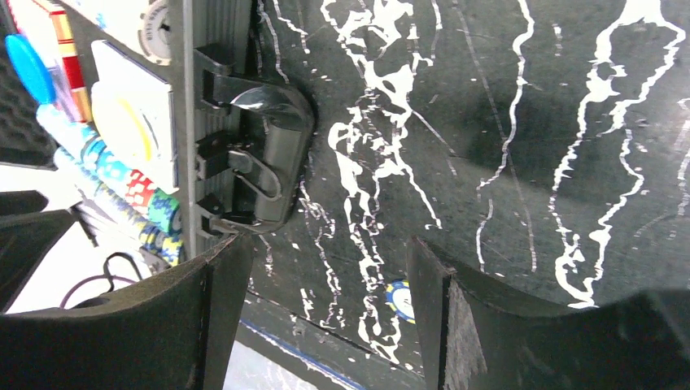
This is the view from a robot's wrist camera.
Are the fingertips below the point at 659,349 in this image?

No.

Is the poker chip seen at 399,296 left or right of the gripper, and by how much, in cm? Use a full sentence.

Measured left/right from the fingertips, the poker chip seen at 399,296 sits 4.8 centimetres to the right.

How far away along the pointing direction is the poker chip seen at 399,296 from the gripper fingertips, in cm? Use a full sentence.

The approach-axis offset between the TCP and the poker chip seen at 399,296 is 2.9 centimetres.

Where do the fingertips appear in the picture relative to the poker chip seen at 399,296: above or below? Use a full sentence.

The fingertips appear above the poker chip seen at 399,296 in the picture.

